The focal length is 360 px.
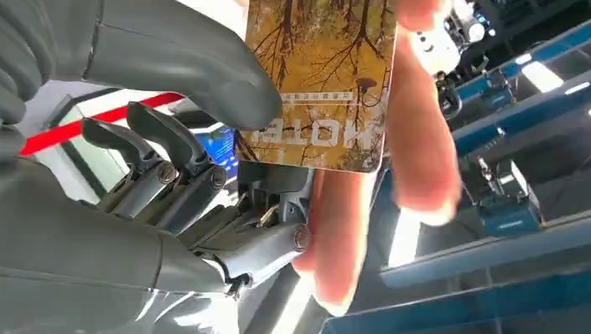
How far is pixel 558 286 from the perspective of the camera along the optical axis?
83.89 inches

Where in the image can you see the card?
(321, 63)

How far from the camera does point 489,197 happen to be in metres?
2.22

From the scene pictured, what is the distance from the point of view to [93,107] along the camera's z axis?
11.429 ft

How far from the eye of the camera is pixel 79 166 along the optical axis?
11.497 feet

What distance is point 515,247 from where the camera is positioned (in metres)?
2.31

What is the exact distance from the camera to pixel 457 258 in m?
2.52

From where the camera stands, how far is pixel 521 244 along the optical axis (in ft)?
7.51

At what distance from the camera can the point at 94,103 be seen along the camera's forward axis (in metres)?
3.48
